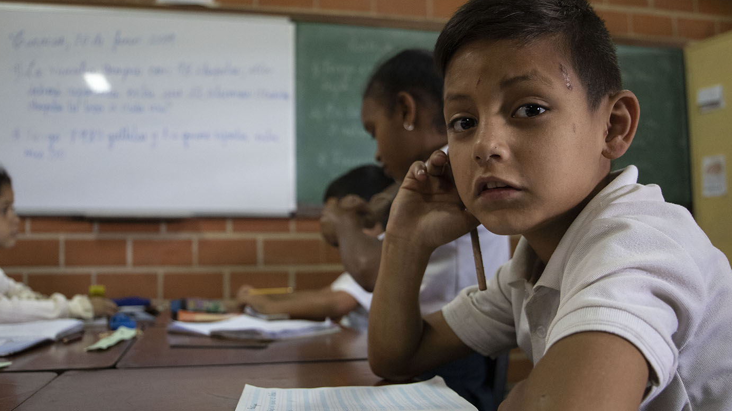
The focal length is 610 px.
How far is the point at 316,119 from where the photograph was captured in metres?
2.74

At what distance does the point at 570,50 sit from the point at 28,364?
964 millimetres

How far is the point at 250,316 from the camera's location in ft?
5.50

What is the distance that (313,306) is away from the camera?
1723 millimetres

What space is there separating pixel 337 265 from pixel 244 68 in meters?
0.96

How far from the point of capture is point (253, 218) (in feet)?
8.69

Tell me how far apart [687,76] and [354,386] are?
9.93 feet

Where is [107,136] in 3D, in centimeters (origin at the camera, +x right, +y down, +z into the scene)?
(-109, -29, 257)

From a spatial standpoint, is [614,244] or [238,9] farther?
[238,9]

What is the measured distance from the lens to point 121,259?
8.31 feet

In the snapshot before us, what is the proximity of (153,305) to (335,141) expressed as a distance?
1073mm

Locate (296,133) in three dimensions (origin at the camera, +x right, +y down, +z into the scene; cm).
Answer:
(-31, -32, 272)

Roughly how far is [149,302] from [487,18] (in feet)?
6.08

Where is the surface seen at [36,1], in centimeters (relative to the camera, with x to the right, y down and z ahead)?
(-138, -85, 256)

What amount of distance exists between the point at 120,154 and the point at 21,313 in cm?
100

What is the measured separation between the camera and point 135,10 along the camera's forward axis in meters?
2.63

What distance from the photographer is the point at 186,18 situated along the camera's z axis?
8.76ft

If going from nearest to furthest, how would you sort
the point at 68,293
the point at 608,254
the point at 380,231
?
the point at 608,254
the point at 380,231
the point at 68,293

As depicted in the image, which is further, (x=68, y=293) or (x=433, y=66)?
(x=68, y=293)

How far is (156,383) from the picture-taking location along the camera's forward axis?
853 mm

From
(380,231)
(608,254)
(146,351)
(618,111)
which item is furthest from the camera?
(380,231)

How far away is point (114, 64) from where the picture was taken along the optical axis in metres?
2.60

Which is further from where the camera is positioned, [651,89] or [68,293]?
[651,89]
